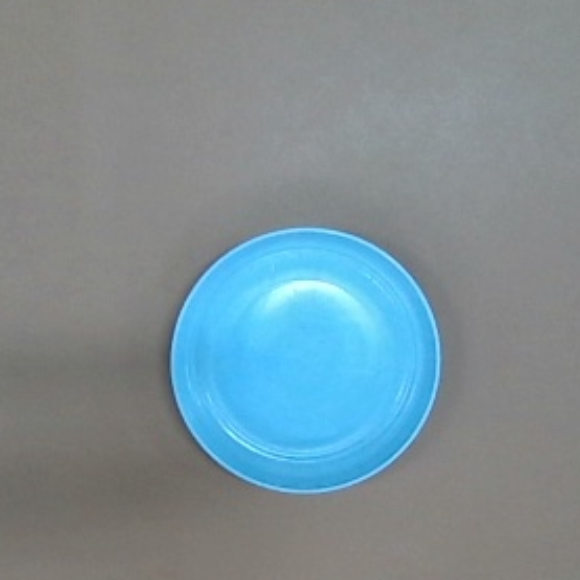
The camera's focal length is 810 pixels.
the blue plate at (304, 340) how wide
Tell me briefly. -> I'd put it at 19.5 centimetres.
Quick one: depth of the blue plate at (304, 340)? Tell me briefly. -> About 60.7 centimetres from the camera.
